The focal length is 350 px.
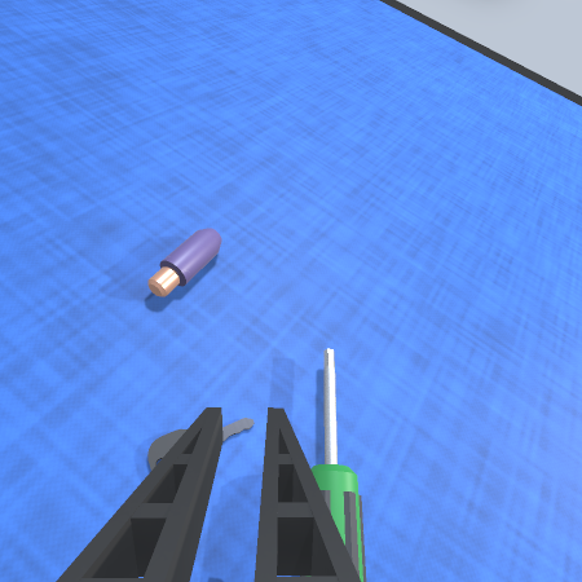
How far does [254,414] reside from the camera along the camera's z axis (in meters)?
0.163

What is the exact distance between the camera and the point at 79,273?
0.186 metres

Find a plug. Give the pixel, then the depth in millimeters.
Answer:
[185,261], 186 millimeters

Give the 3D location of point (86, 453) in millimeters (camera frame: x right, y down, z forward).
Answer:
(-83, 66, 139)

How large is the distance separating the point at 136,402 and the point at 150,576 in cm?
11.6

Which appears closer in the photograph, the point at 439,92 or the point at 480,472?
the point at 480,472

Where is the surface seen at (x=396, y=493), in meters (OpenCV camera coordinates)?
(0.049, 0.094, 0.157)

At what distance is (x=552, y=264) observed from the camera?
292 mm

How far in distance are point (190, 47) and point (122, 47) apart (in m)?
0.066

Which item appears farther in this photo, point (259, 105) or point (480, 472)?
point (259, 105)

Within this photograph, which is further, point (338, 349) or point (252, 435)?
point (338, 349)

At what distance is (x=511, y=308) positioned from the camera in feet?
0.815

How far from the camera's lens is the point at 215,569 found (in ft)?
0.413

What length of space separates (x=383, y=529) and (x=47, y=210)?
0.795ft

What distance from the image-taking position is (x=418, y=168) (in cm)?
33.0

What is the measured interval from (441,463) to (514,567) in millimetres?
49

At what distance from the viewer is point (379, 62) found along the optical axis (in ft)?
1.507

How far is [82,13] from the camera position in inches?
13.79
